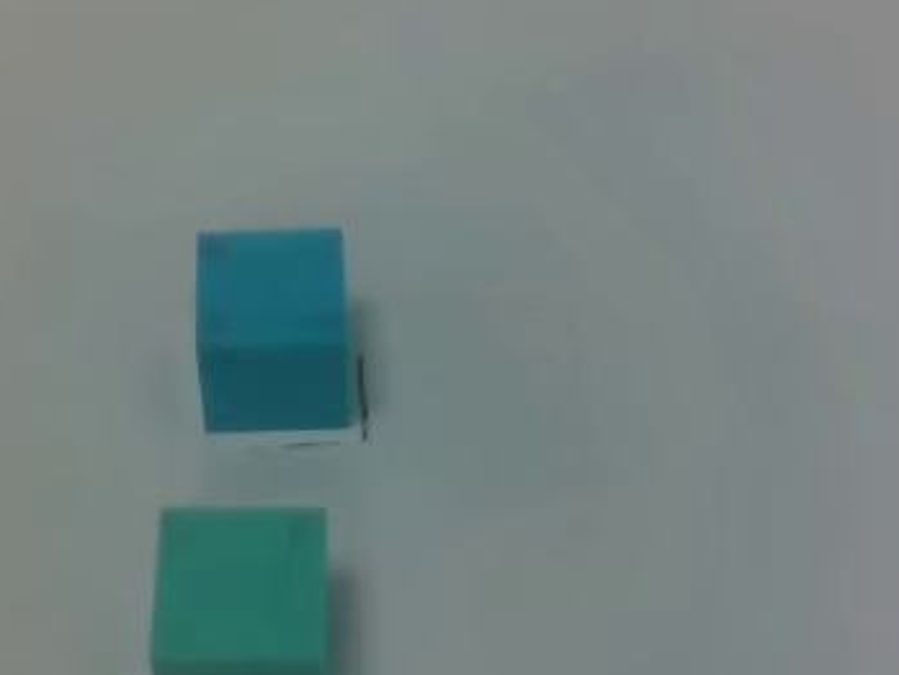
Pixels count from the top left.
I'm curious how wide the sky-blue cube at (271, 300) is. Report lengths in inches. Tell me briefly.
The physical width of the sky-blue cube at (271, 300) comes out to 1.6 inches.
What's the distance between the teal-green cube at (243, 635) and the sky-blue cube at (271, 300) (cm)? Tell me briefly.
Going straight from the teal-green cube at (243, 635) to the sky-blue cube at (271, 300) covers 9.9 centimeters.
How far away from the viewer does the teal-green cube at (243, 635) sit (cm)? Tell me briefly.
The camera is separated from the teal-green cube at (243, 635) by 35.9 centimeters.
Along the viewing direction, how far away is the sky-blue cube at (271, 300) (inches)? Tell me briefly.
The distance between the lens and the sky-blue cube at (271, 300) is 16.4 inches.
